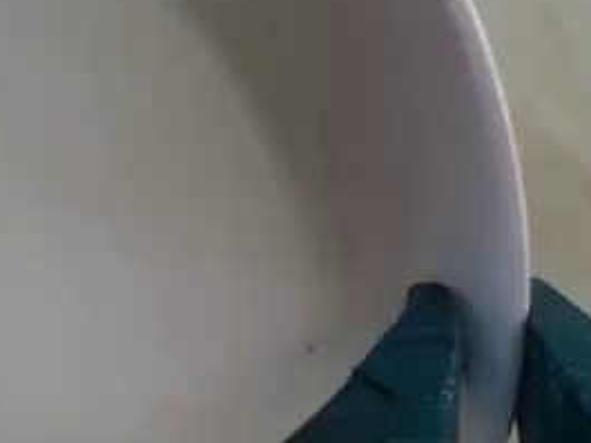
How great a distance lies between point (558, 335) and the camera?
0.083 m

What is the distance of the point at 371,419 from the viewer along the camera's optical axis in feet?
0.216

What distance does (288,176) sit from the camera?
0.116 meters

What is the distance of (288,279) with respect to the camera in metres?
0.121

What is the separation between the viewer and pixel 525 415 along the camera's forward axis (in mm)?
93

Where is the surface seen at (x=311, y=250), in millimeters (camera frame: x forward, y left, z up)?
(118, -3, -5)

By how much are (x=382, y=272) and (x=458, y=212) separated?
18mm

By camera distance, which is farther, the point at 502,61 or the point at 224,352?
the point at 224,352

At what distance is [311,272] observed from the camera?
11.9 cm

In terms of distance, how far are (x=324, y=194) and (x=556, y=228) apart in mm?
38

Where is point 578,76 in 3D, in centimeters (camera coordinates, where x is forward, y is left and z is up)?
(10.5, -4.3, 2.2)

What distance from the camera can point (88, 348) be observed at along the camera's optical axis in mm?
130

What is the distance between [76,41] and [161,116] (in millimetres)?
16

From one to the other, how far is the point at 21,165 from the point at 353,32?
0.057 metres

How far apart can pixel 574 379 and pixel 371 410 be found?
0.074ft

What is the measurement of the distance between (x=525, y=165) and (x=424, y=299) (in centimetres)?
3.1

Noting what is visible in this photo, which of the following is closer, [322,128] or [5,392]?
[322,128]

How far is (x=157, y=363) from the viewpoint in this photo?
12.9 cm

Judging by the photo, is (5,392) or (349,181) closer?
(349,181)

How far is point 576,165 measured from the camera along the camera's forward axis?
110 millimetres

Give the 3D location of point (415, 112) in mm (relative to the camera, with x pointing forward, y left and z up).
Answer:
(100, -17, 15)
